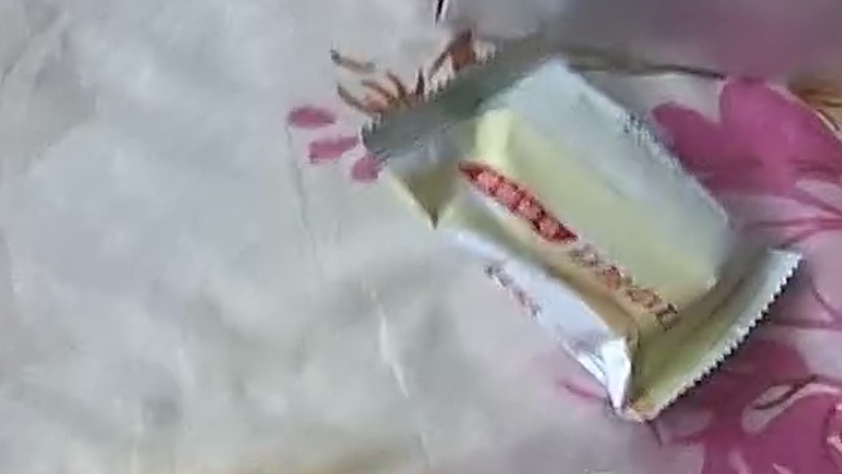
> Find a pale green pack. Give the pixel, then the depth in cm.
column 589, row 234, 23.7 cm
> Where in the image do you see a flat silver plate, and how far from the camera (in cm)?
flat silver plate not found
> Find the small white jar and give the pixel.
not found
